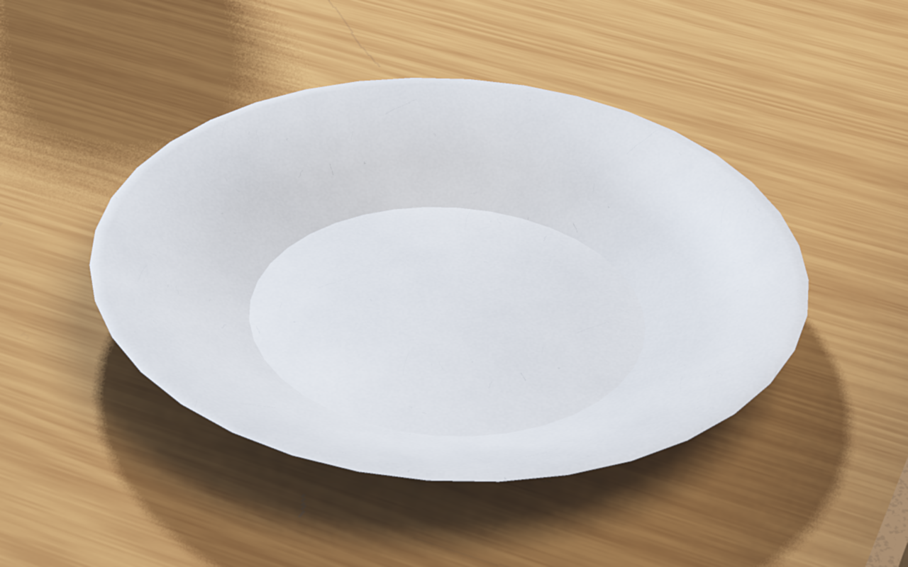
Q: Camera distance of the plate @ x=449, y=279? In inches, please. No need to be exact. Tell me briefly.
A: The camera is 23 inches from the plate @ x=449, y=279.
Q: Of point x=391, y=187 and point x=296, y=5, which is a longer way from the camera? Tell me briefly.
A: My answer is point x=296, y=5.
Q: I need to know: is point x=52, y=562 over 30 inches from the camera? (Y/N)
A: N
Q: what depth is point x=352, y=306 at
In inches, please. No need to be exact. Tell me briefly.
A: The camera is 22 inches from point x=352, y=306.
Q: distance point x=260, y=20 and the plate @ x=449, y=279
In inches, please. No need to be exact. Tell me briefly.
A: Somewhere around 6 inches.
